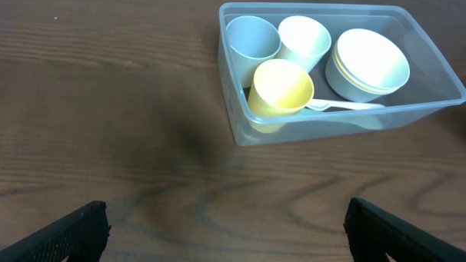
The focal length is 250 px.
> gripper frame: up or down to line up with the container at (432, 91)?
down
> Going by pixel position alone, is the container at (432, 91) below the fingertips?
no
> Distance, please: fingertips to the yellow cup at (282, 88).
270mm
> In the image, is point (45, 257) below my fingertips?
yes
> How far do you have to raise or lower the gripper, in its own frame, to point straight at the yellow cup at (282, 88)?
down by 35mm
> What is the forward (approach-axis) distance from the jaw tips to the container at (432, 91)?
276mm
